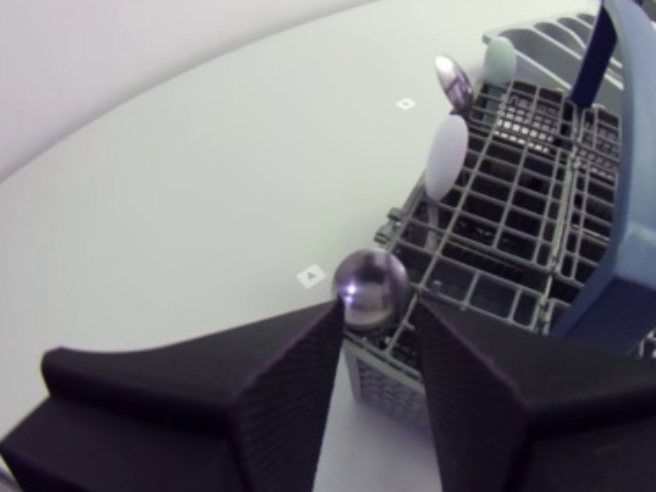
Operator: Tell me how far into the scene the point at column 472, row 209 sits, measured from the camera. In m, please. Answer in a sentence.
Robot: Looking through the camera, the point at column 472, row 209 is about 0.177 m away.
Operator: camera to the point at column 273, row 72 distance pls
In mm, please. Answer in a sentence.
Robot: The camera is separated from the point at column 273, row 72 by 471 mm.
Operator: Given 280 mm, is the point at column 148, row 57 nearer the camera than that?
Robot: no
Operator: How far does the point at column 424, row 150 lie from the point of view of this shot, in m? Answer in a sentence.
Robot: From where the picture was taken, the point at column 424, row 150 is about 0.370 m away.
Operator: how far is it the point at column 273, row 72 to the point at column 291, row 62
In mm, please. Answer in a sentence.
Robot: The point at column 273, row 72 and the point at column 291, row 62 are 31 mm apart.
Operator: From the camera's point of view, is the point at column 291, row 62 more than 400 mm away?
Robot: yes
